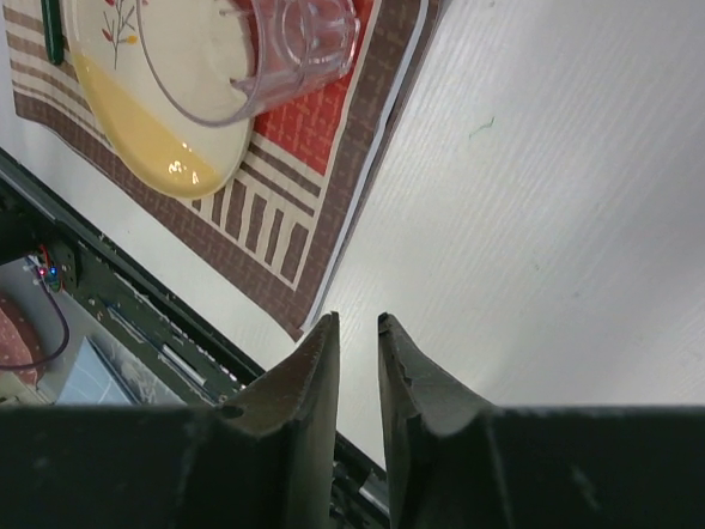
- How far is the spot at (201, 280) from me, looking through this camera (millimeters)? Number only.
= 459
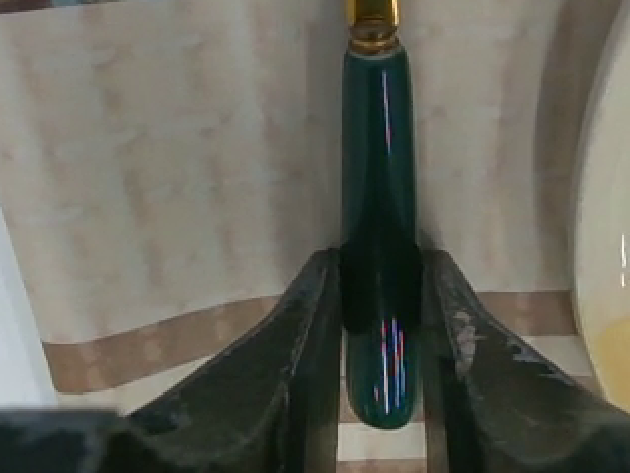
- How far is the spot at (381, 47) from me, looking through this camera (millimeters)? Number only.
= 119
